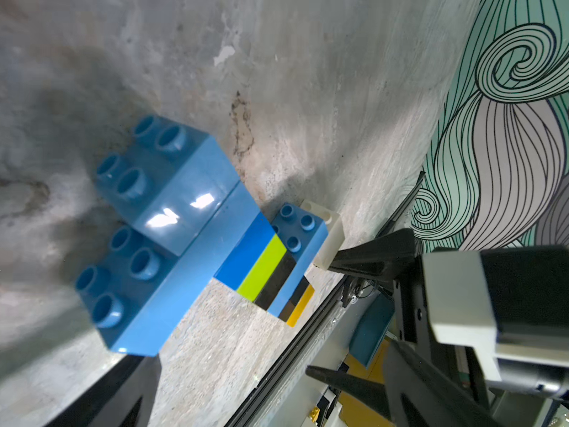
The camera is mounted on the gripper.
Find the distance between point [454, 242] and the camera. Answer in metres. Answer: 0.665 m
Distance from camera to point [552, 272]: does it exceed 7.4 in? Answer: no
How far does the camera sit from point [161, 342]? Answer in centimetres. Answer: 8.1 cm
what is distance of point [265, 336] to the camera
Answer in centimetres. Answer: 22.6 cm
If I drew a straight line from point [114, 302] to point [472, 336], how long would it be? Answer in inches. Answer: 5.4 in
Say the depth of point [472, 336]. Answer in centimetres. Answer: 10.6 cm
